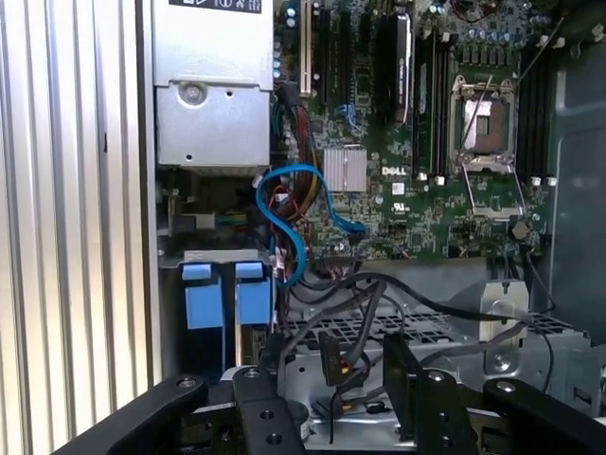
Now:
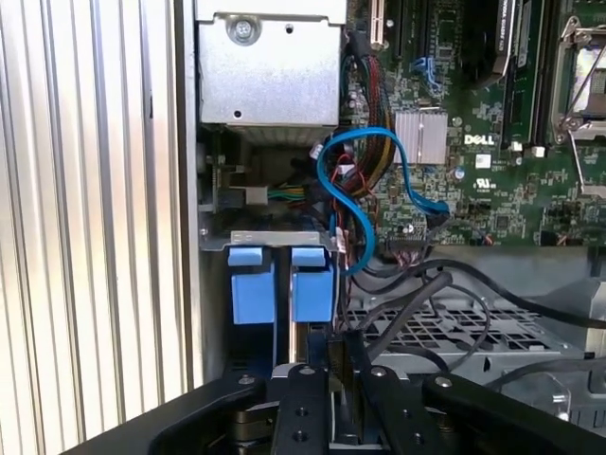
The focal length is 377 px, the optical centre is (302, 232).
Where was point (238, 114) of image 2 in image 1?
[189, 157]
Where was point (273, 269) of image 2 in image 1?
[220, 282]
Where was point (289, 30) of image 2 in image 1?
[229, 94]
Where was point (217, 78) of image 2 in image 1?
[172, 129]
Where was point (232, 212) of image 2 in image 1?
[185, 236]
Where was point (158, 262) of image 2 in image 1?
[112, 284]
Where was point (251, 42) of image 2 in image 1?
[199, 102]
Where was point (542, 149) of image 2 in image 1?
[442, 178]
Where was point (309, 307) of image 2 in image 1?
[250, 312]
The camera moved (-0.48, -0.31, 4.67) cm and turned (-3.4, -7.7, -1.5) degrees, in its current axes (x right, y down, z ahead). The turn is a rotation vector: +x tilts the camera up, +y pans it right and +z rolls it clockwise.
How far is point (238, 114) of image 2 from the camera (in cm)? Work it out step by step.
In image 1: (189, 157)
Lens distortion: small
Corrected for the turn = (189, 157) rotated by (3.4, 7.7, 1.5) degrees = (243, 134)
Disparity in y = 134 - 114 = 20 px
Pixels from centre = 134 - 232 = -98 px
Depth = (focal length * move down - pixels from centre * move ahead) / disparity = (377 * (-0.31) - (-98) * 4.67) / 20 = (-116.87 - (-457.66)) / 20 = 340.79 / 20 = 17.0 cm
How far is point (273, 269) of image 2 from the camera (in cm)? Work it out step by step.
In image 1: (220, 282)
Lens distortion: small
Corrected for the turn = (220, 282) rotated by (3.4, 7.7, 1.5) degrees = (271, 257)
Disparity in y = 257 - 269 = -12 px
Pixels from centre = 257 - 232 = 25 px
Depth = (focal length * move down - pixels from centre * move ahead) / disparity = (377 * (-0.31) - 25 * 4.67) / (-12) = (-116.87 - 116.75) / (-12) = -233.62 / (-12) = 19.5 cm
